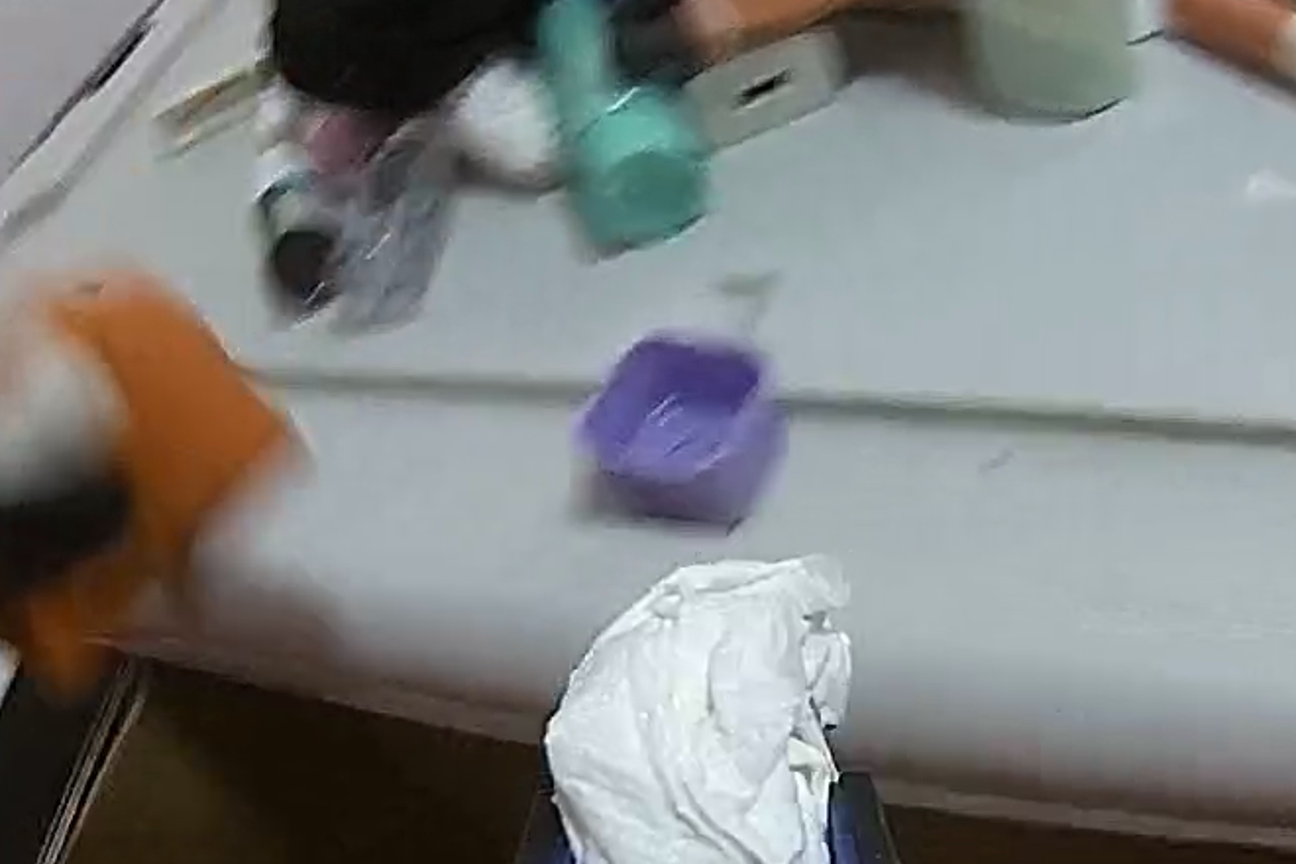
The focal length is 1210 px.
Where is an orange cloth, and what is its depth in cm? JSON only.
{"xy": [148, 429], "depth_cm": 16.3}
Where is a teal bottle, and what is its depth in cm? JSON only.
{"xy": [629, 134], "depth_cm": 27.0}
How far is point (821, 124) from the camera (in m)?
0.30
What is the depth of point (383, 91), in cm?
30.0
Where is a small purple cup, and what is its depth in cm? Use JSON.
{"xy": [678, 429], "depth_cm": 23.8}
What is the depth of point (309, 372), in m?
0.30
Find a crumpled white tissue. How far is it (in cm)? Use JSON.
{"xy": [707, 782], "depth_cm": 11.4}
